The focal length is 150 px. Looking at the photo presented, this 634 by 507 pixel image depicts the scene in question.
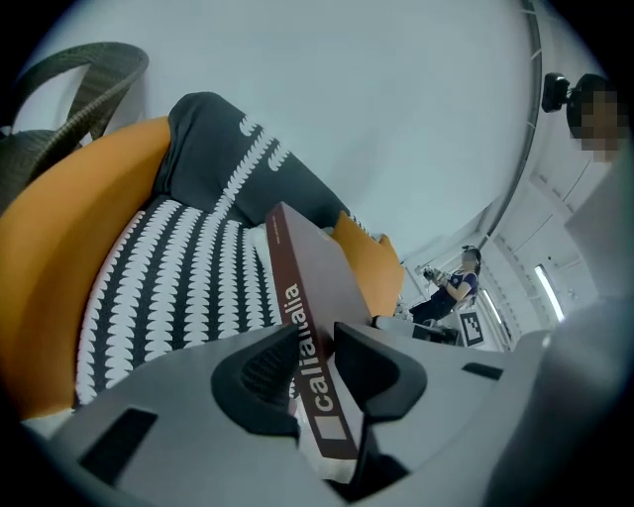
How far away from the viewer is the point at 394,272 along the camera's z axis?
75.4 cm

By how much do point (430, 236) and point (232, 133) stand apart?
1777 mm

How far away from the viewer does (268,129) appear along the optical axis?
402 mm

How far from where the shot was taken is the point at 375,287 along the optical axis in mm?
638

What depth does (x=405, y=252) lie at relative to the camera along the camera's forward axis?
1.455 meters

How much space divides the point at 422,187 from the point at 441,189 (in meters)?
0.233

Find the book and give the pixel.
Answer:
[322,275]

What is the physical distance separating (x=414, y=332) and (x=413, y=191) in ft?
3.008

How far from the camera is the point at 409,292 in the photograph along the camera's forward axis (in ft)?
4.881

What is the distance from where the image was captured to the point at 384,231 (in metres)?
1.045

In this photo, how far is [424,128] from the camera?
0.489 metres

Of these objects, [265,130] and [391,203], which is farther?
[391,203]

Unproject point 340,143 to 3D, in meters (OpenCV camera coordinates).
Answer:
(0.095, -0.416, 0.502)

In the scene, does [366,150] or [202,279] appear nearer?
[202,279]

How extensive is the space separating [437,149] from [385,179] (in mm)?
369

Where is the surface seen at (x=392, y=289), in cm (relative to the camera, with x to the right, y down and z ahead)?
(40.7, 20.8, 72.7)

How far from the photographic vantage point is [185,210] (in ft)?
1.189

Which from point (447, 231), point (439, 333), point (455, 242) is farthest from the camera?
point (455, 242)
